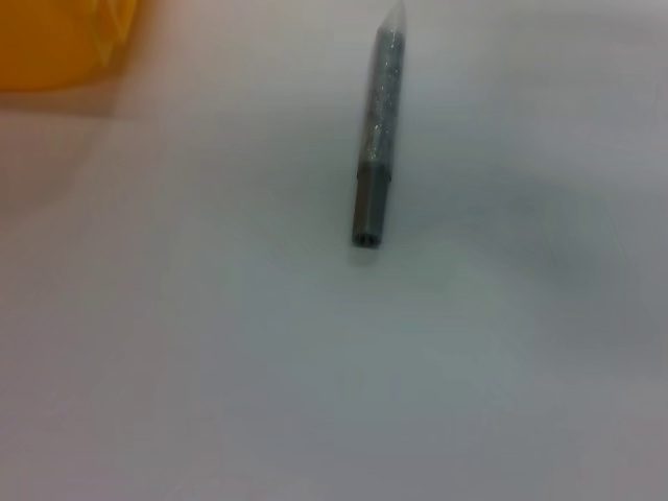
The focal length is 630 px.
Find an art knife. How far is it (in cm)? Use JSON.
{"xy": [375, 157], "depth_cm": 26.4}
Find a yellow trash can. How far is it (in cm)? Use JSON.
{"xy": [52, 43], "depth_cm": 25.4}
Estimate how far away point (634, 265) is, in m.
0.245
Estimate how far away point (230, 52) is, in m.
0.304
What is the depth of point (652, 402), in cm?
21.8
